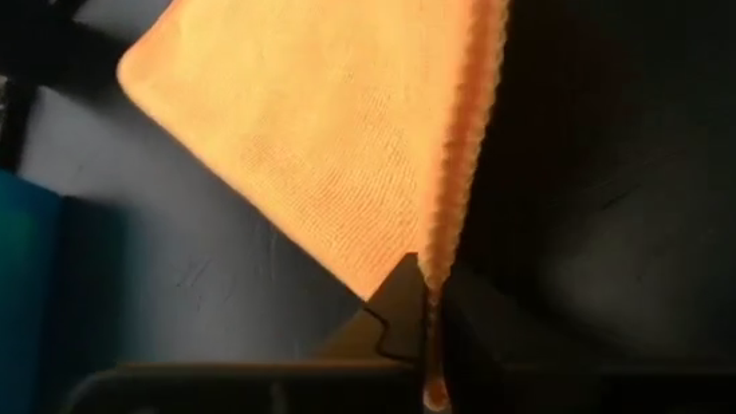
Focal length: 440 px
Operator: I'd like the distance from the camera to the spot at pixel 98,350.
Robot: 223 millimetres
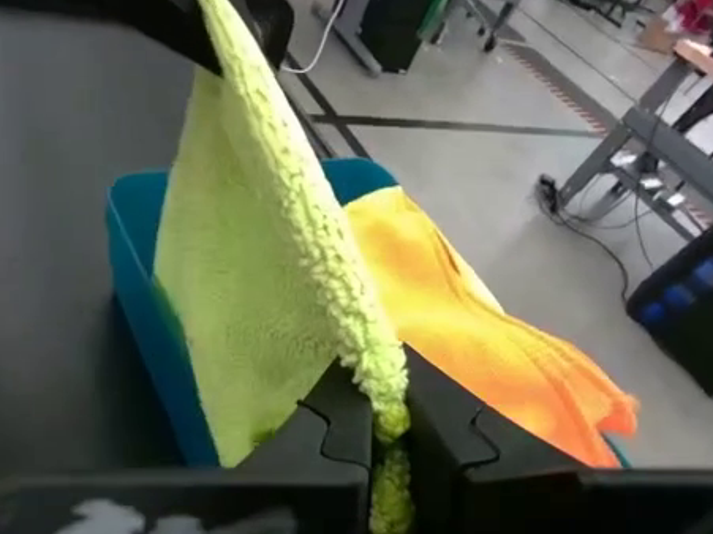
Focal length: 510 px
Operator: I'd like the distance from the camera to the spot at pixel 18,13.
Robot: 359 millimetres
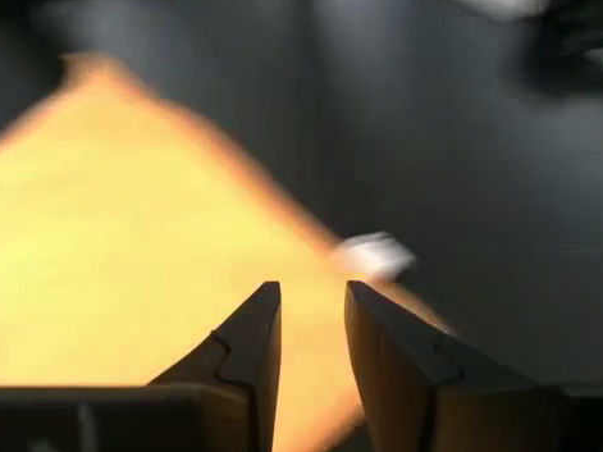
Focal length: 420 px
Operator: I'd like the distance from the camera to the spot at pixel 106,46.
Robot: 376 millimetres
